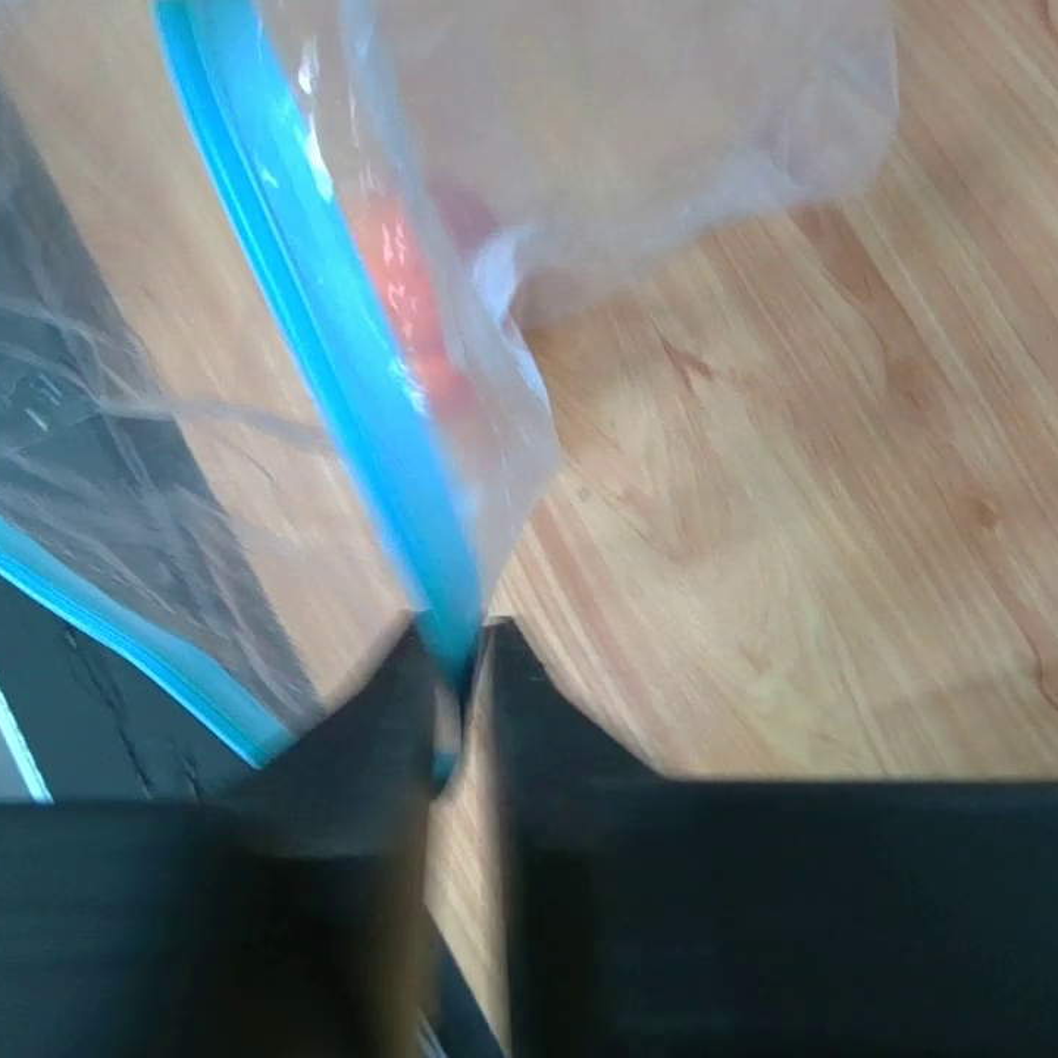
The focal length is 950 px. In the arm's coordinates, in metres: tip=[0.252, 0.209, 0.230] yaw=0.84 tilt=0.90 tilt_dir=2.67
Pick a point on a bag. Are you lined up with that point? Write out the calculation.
Bag: pixel (159, 244)
Spot straight below the gripper: (648, 557)
Gap right in the picture ≈ -0.214 m
Gap up in the picture ≈ 0.138 m
Picture right, in the arm's axes = (cos(yaw), sin(yaw)) = (cos(0.84), sin(0.84)) = (0.667, 0.745)
Picture up, in the arm's axes = (-sin(yaw), cos(yaw)) = (-0.745, 0.667)
Move = gap right × picture right + gap up × picture up = -0.214 × (0.667, 0.745) + 0.138 × (-0.745, 0.667) = (-0.246, -0.067) m
New position = tip + move = (0.252, 0.209) + (-0.246, -0.067) = (0.006, 0.142) m
Length of the move = √((-0.246)² + (-0.067)²) = 0.255 m
Lined up (within 0.02 m)? 0.255 ≥ 0.02, so no
